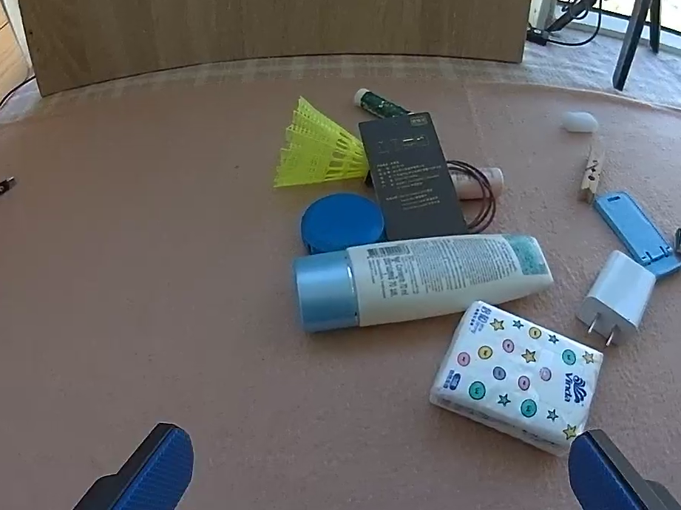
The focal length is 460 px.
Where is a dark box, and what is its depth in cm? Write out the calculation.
Pixel: (417, 179)
Opposite edges: (373, 188), (448, 169)
Size in pixels = sqrt((448 - 373)^2 + (188 - 169)^2) = 77 px
Physical size ≈ 5.0 cm
Distance = focal length * physical size / size in pixels = 460 * 5.0 / 77 = 29.9 cm
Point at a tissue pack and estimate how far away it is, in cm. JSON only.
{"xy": [517, 377], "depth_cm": 20.0}
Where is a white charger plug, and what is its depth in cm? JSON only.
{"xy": [615, 299], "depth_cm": 23.2}
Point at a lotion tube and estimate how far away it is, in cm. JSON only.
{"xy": [417, 281], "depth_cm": 23.0}
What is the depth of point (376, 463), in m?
0.205
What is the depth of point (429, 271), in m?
0.233
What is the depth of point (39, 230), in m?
0.276
